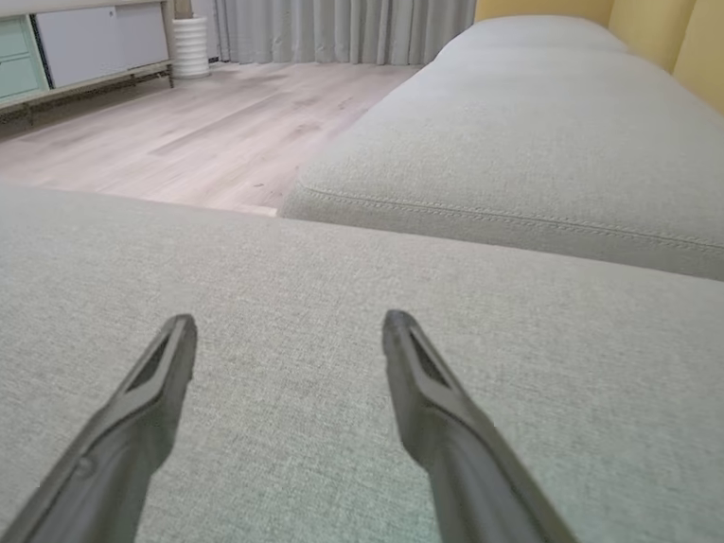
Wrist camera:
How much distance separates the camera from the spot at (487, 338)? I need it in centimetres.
The depth is 22.4 cm.
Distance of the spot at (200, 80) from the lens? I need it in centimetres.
Looks like 302.7 cm.
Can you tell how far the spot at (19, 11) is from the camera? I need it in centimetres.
About 177.4 cm.
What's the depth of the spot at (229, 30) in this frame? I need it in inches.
Its depth is about 142.8 in.
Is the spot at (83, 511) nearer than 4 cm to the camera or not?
no
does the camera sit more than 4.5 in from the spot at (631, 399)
yes
